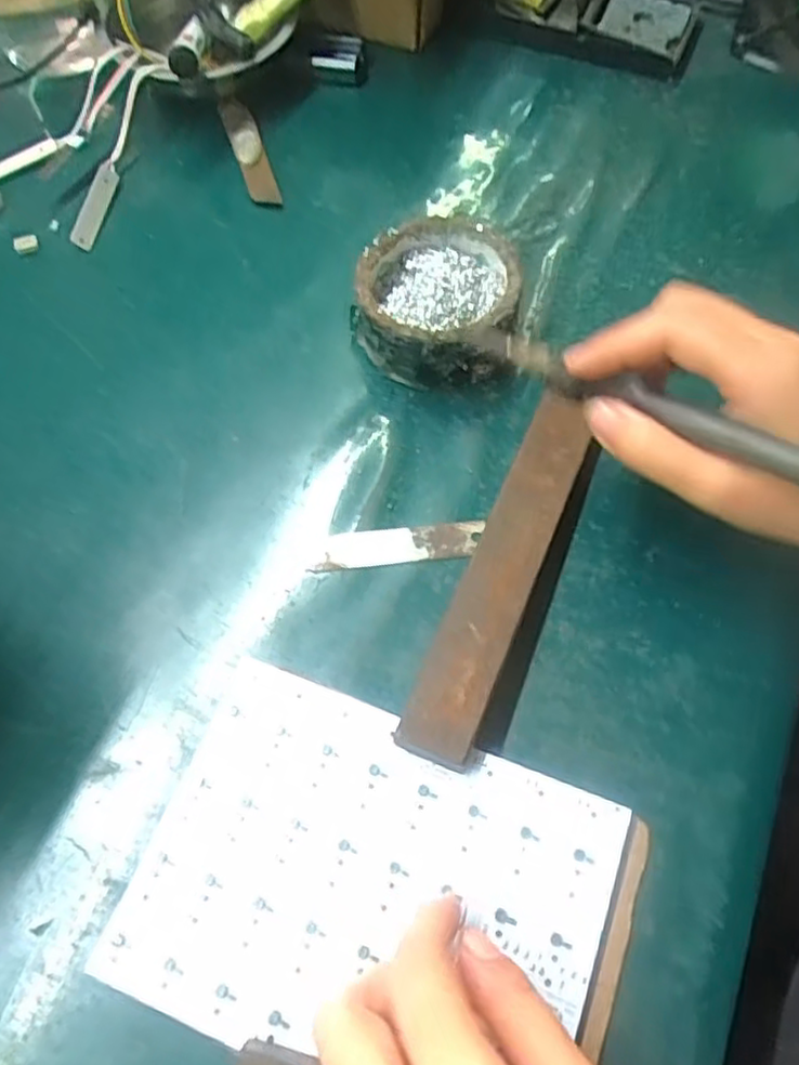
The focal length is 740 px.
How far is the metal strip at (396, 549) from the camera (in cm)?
35.3
